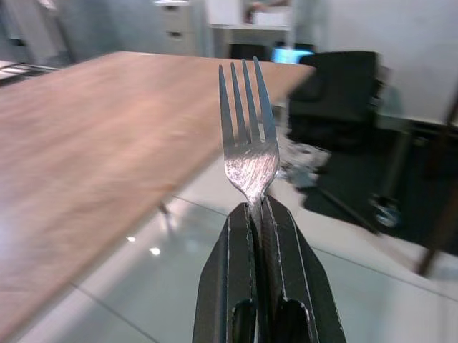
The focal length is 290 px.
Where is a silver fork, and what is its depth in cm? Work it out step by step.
Position in the image: (250, 156)
Endpoints: (224, 150), (277, 146)
Apparent span = sqrt((277 - 224)^2 + (150 - 146)^2) = 53 px
Real span: about 2.3 cm
Distance from the camera = focal length * real span / apparent span = 290 * 2.3 / 53 = 12.6 cm
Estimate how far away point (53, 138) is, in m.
0.442
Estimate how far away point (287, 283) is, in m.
0.067
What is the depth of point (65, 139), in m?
0.432
